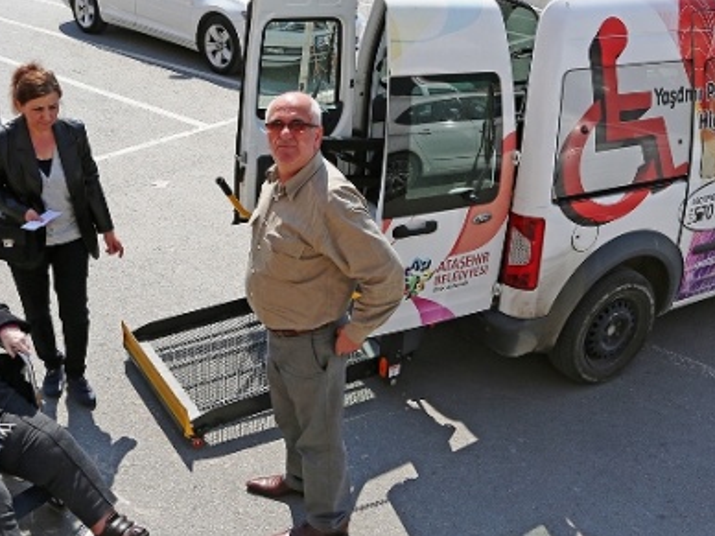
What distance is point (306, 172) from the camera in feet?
11.4

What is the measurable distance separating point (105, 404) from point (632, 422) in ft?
9.02

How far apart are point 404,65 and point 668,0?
154 cm

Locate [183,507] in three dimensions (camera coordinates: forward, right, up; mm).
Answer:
(4193, -773, -1063)

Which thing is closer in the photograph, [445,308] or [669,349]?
[445,308]

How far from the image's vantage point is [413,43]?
4.10 meters

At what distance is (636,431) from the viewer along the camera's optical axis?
16.1 feet

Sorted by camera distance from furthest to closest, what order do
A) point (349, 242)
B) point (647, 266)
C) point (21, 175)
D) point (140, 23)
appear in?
1. point (140, 23)
2. point (647, 266)
3. point (21, 175)
4. point (349, 242)

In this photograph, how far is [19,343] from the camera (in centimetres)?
379

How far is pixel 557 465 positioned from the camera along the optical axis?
462cm

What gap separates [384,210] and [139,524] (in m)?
1.75

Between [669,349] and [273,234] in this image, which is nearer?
[273,234]

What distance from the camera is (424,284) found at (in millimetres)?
4567

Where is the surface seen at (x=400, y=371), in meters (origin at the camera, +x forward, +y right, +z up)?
(5.17, 0.24, -0.56)

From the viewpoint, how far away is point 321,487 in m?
3.95

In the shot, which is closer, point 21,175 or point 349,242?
point 349,242

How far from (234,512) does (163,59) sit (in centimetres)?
811

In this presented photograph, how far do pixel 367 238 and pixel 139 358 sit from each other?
2.09 m

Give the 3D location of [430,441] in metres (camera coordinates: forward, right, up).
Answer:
(4.72, 0.36, -0.86)

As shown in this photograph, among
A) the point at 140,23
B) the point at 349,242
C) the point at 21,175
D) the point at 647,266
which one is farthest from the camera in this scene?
the point at 140,23

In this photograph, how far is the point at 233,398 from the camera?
482 cm

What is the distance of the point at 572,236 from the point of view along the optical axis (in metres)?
4.68

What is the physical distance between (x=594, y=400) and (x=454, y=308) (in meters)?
1.03
